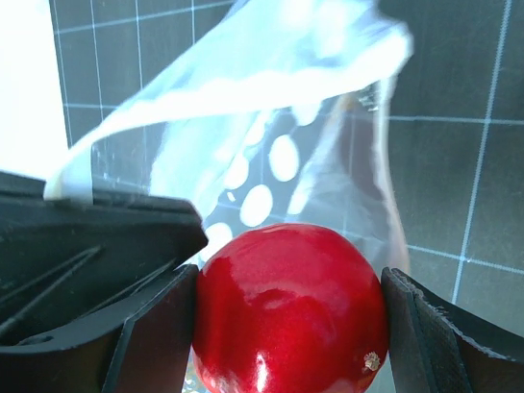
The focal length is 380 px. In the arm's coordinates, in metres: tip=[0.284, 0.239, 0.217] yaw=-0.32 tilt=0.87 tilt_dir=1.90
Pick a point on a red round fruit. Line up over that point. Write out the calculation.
Red round fruit: pixel (291, 321)
Spot straight below the gripper: (290, 275)
Gap right in the picture ~ 0.022 m
Gap up in the picture ~ -0.001 m
Picture right, in the arm's axes = (cos(yaw), sin(yaw)) = (cos(-0.32), sin(-0.32)) = (0.949, -0.315)
Picture up, in the arm's axes = (-sin(yaw), cos(yaw)) = (0.315, 0.949)
Move = gap right * picture right + gap up * picture up = 0.022 * (0.949, -0.315) + (-0.001) * (0.315, 0.949) = (0.021, -0.008) m
New position = tip + move = (0.284, 0.239) + (0.021, -0.008) = (0.305, 0.231) m
Distance to move = sqrt(0.021**2 + (-0.008)**2) = 0.022 m
Lined up before moving (within 0.02 m)? 0.022 >= 0.02, so no
